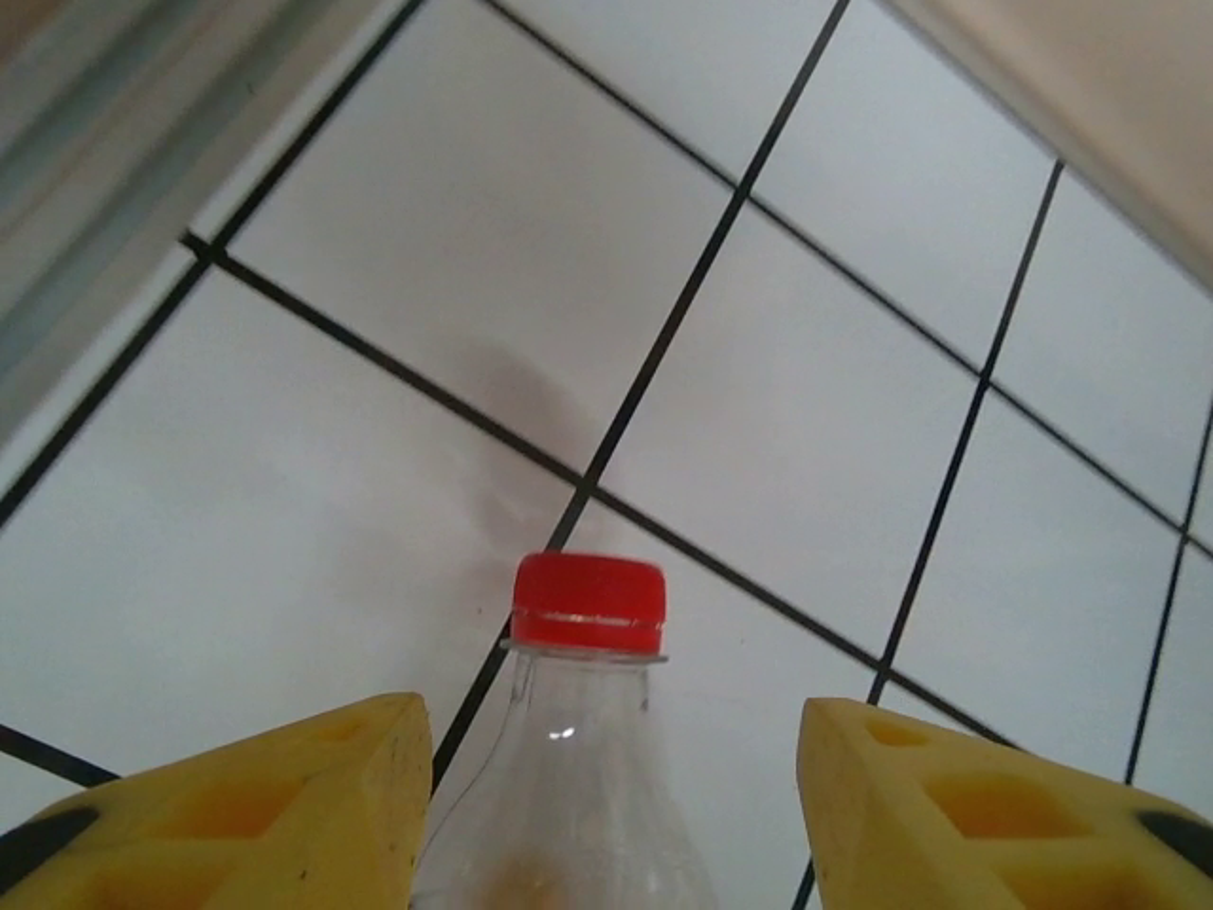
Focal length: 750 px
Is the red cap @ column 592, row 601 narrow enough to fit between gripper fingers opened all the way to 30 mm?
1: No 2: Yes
2
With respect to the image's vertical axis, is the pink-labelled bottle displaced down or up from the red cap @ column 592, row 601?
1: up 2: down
2
